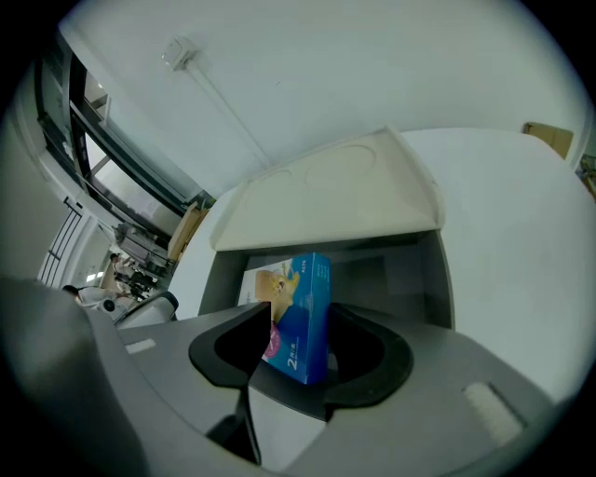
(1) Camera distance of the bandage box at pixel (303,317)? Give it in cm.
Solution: 8.3
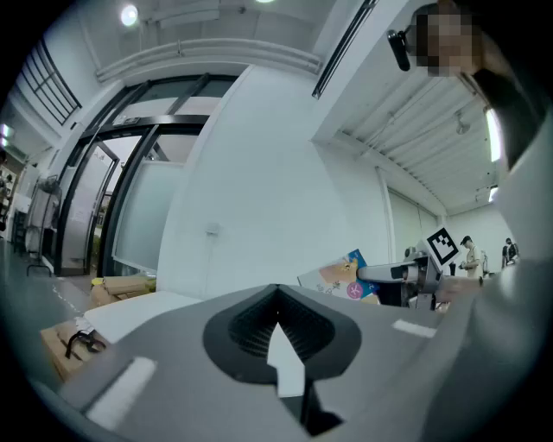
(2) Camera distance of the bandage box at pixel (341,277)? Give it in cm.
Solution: 21.0
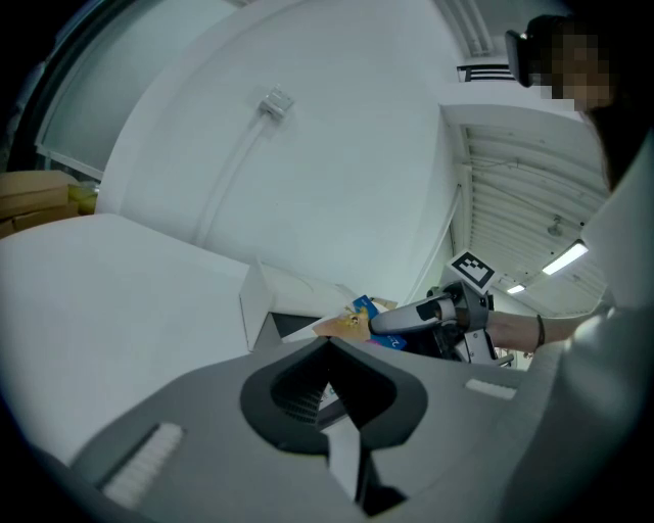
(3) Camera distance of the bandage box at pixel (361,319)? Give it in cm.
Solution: 18.9
